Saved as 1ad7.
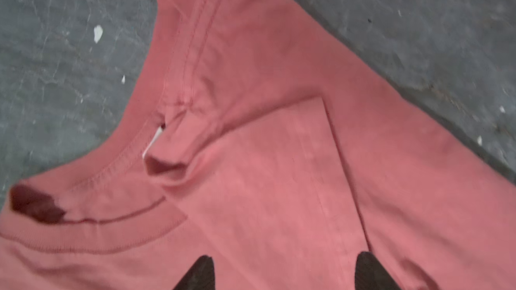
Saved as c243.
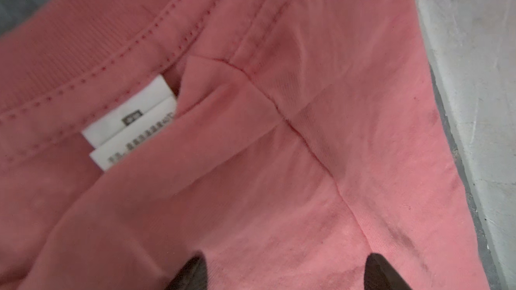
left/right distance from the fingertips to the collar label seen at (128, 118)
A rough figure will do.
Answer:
Around 2 inches to the left.
